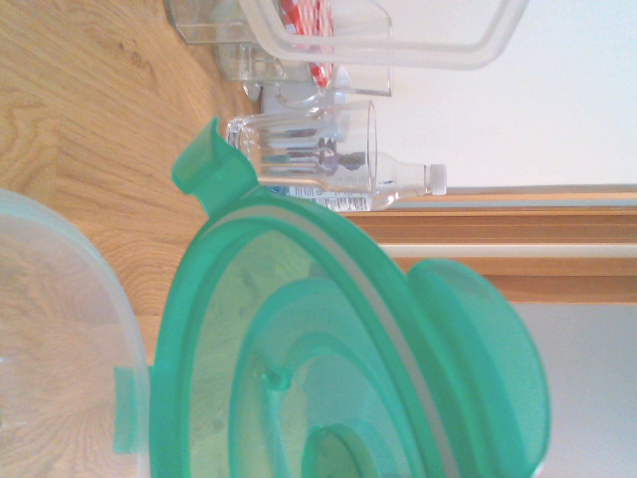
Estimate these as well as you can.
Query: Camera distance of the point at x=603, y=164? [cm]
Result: Around 113.1 centimeters.
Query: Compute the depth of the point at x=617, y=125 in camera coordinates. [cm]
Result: Around 101.5 centimeters.
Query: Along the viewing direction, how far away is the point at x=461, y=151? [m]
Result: Around 1.089 meters.
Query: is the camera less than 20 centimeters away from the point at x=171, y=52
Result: No.
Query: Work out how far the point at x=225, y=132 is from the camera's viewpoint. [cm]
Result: Around 56.0 centimeters.
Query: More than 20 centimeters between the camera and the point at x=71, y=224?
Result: Yes.
